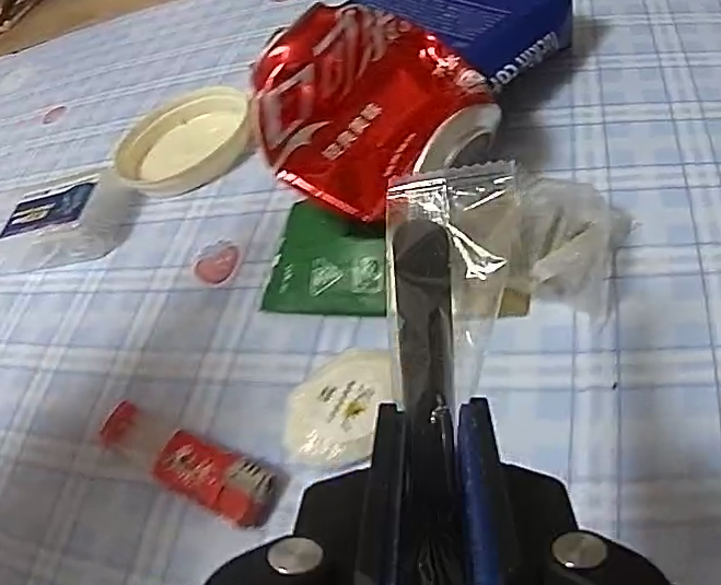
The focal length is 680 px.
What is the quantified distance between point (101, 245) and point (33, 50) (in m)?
0.473

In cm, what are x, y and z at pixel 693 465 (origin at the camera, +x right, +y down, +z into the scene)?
(10.6, 5.7, 19.4)

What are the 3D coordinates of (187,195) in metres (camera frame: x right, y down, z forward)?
(-0.100, -0.055, 0.376)

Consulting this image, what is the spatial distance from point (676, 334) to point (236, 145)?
26.2cm

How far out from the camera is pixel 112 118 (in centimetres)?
47.9

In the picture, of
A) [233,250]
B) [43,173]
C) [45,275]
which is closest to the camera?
[233,250]

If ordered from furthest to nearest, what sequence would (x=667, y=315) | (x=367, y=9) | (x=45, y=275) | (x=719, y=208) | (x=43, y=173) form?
1. (x=43, y=173)
2. (x=45, y=275)
3. (x=367, y=9)
4. (x=719, y=208)
5. (x=667, y=315)

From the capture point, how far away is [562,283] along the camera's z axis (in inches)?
9.68

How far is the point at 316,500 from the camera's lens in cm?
9.9

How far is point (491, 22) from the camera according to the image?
1.080 ft

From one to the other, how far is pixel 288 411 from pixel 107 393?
0.096m

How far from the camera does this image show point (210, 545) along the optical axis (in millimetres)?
229

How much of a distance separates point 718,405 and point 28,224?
1.181ft

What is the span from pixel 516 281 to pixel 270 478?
0.380ft

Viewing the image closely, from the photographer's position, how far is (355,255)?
27.2cm

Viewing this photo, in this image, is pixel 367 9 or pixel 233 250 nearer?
pixel 367 9

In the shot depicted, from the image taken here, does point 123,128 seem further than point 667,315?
Yes

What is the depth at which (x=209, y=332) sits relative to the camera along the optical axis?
0.977 feet

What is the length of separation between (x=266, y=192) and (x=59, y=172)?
19.8 centimetres

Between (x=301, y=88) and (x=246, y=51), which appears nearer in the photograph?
(x=301, y=88)

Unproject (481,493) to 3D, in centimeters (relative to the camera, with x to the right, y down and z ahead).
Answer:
(1.7, 2.9, 9.3)

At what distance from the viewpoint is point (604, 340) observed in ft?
0.774

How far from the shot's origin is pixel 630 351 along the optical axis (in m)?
0.229
